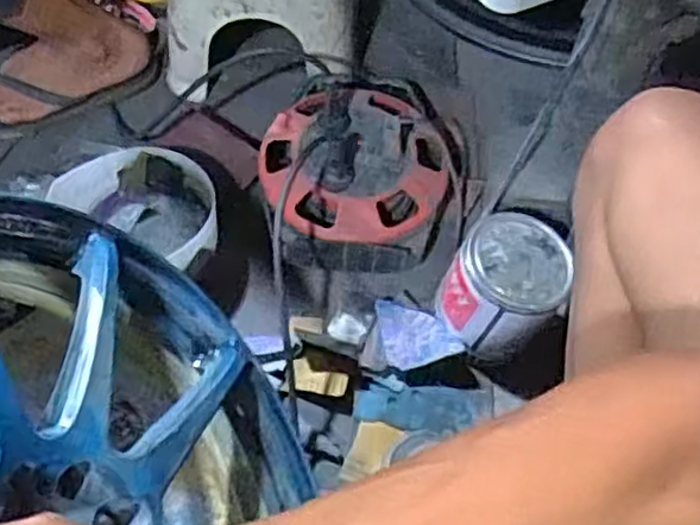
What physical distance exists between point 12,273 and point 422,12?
67.6 cm

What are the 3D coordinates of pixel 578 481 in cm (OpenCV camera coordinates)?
(9.7, 9.2, 35.4)

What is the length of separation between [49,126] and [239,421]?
0.489 m

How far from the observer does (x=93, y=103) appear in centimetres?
92.0

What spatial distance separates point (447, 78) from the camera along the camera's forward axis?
3.279 ft

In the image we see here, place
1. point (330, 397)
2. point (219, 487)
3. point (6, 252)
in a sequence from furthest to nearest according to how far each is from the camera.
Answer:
1. point (330, 397)
2. point (219, 487)
3. point (6, 252)

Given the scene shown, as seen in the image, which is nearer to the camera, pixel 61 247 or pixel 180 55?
pixel 61 247

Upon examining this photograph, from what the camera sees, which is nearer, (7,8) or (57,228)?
(57,228)

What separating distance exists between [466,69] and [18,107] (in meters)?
0.561

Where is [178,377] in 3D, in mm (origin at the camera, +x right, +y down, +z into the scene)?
(-131, 85, 606)

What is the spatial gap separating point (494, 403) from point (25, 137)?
607 mm

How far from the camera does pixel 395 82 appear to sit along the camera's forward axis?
3.029 feet

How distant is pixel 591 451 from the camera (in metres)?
0.354

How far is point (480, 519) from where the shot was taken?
35.7cm

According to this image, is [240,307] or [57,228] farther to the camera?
[240,307]

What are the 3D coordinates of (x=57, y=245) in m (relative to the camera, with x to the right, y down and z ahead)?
(-0.195, -0.012, 0.513)

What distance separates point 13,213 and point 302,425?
1.223ft

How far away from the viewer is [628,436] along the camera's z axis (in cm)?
35.0

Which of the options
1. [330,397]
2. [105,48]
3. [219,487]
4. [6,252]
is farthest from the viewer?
[105,48]

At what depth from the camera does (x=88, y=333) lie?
49.4 centimetres

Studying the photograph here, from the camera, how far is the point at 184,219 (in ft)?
2.745

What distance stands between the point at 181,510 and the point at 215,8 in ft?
1.670

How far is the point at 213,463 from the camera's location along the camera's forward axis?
2.029ft
